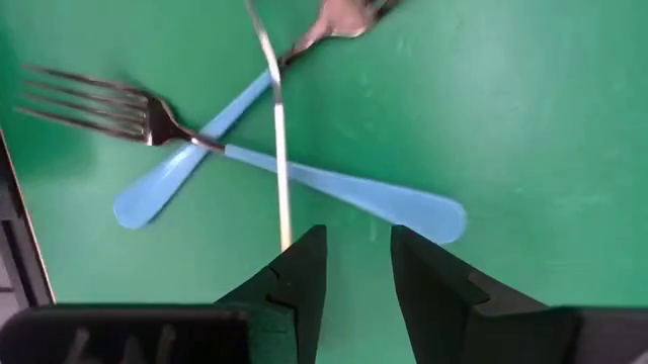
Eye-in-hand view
Input: I'm aiming for the orange fork located at column 280, row 192: left or right from here?
Output: Left.
Input: fingertips to the orange fork located at column 280, row 192, forward component along the gripper's pointing direction only in cm?
Output: 3.5 centimetres.
Input: Where is the orange fork located at column 280, row 192 vertically relative to where my hand is pointing, in the wrist camera image in cm?
Output: 0.3 centimetres up.
